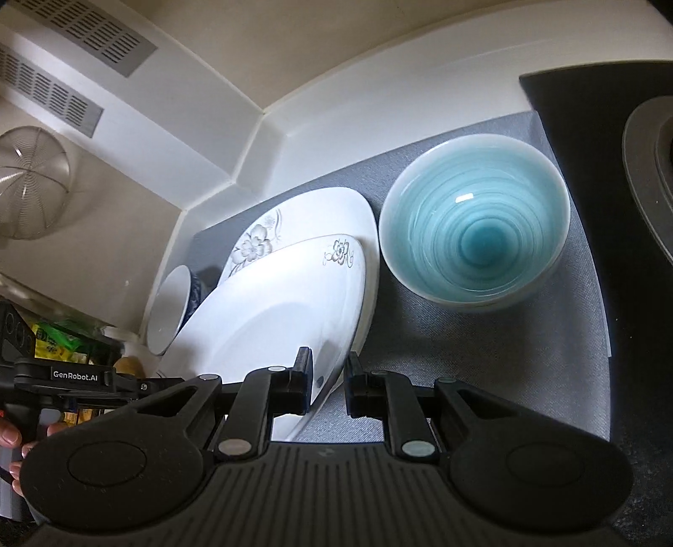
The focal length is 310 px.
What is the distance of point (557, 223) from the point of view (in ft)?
0.47

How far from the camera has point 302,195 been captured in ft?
1.01

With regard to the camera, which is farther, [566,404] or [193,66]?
[193,66]

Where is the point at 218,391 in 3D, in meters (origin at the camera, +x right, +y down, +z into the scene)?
(-0.032, 0.032, 0.085)

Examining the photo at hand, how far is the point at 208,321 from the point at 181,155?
0.25m

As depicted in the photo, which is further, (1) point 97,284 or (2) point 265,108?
(2) point 265,108

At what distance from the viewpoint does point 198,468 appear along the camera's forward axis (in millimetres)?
48

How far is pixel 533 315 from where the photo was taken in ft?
0.53

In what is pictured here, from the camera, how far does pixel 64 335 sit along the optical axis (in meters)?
0.51

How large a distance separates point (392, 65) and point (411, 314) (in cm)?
32.6

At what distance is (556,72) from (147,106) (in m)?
0.47

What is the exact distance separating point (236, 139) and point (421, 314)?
365 mm

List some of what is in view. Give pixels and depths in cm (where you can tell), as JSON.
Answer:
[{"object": "plate", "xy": [273, 319]}, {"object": "wire strainer", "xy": [29, 180]}, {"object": "teal bowl", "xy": [474, 227], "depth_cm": 20.7}]

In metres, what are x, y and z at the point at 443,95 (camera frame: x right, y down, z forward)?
(0.129, -0.208, 0.289)

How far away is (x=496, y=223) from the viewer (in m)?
0.20

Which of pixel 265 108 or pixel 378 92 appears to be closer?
pixel 378 92

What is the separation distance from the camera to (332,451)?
57 mm

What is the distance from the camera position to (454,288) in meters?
0.20
